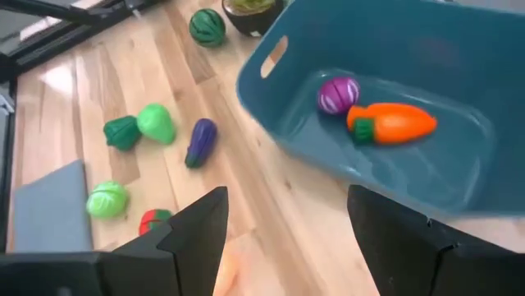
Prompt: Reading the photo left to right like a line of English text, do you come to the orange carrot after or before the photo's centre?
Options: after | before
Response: after

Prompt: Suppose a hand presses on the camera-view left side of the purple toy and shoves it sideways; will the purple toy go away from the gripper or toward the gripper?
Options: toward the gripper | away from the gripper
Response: away from the gripper

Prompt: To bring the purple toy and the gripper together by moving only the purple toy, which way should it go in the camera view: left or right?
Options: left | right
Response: left

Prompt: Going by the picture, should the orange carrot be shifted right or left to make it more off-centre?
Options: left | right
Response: right

